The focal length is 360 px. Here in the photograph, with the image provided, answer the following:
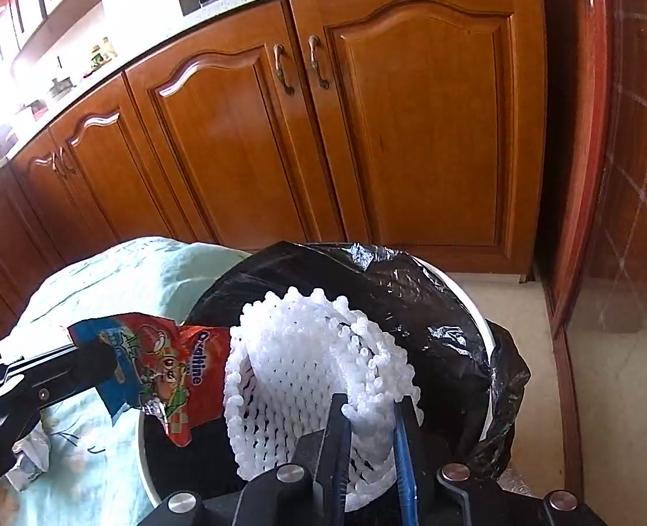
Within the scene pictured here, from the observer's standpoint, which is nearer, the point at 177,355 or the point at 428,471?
the point at 428,471

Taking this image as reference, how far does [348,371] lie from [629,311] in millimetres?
444

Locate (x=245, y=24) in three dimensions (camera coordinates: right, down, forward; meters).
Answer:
(-0.169, -0.481, 0.587)

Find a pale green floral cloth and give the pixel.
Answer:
[88,292]

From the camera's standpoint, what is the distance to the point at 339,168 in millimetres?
759

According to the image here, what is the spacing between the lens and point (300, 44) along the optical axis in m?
0.596

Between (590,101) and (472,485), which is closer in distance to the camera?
(472,485)

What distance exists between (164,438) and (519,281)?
89.1 cm

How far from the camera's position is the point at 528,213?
2.238 feet

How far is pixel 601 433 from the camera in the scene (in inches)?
14.16

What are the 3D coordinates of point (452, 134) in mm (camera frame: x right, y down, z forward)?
(243, -259, 636)

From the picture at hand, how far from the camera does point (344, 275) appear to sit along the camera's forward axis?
9.00 inches

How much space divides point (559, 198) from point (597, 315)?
0.349 metres

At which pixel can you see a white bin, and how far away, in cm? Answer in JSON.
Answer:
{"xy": [481, 333], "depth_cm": 15.8}

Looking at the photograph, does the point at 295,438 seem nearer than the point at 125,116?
Yes

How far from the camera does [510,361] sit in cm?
13.5

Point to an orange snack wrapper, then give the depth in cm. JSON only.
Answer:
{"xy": [175, 373], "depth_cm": 13.9}

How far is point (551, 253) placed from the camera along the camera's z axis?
2.453ft

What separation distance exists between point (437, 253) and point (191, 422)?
782 millimetres

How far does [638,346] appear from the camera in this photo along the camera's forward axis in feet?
0.983

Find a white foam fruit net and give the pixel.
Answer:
(302, 367)
